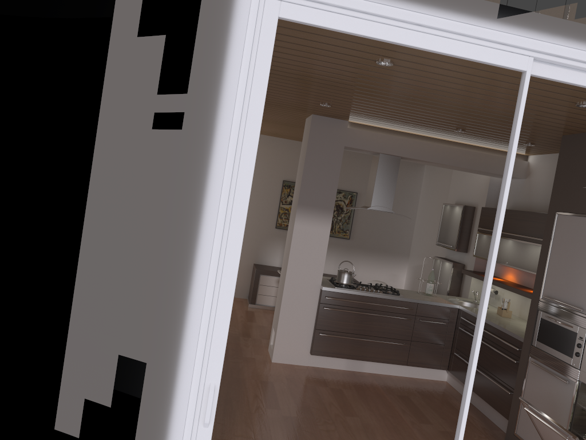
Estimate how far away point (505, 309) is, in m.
5.439
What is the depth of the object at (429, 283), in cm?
603.9
